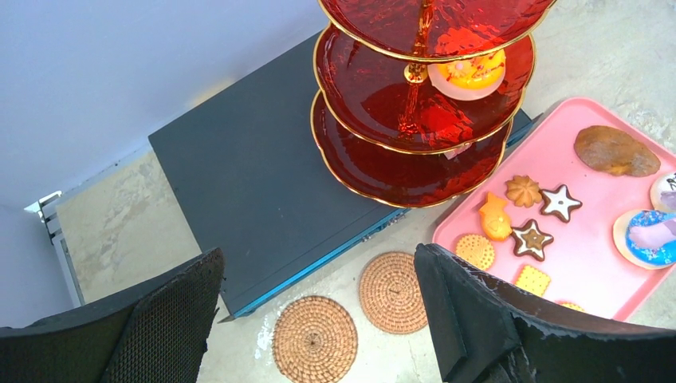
**Would the blue iced toy donut get closer to the centre if the camera's view shifted left?**
no

**If the gripper needs to retreat from the blue iced toy donut, does it go left or right from the camera's viewpoint?**
left

**After the wrist spins the camera 180 degrees about its viewing axis, where does the pink tray near x=599, y=282 appear, right or left?**
left

